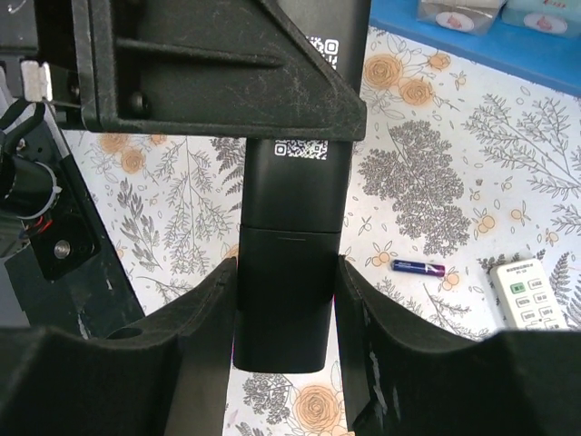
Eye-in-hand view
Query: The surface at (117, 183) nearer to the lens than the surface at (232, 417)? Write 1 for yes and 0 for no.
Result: 0
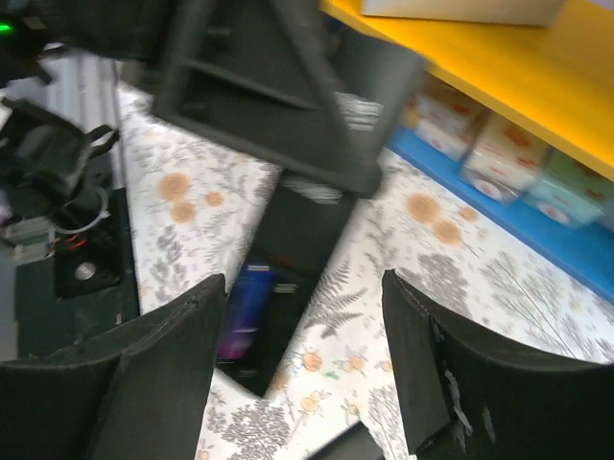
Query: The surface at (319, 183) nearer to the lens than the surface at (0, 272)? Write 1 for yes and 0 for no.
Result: 1
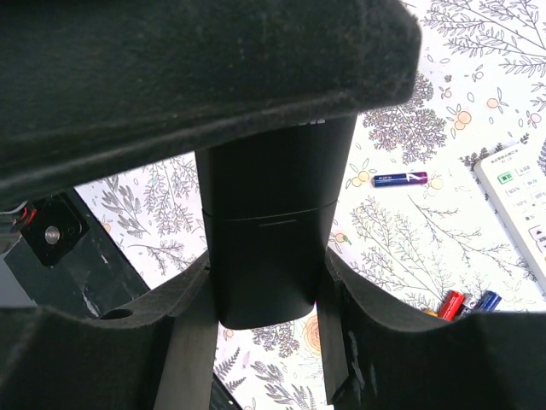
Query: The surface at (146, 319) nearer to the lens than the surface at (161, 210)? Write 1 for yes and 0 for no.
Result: 1
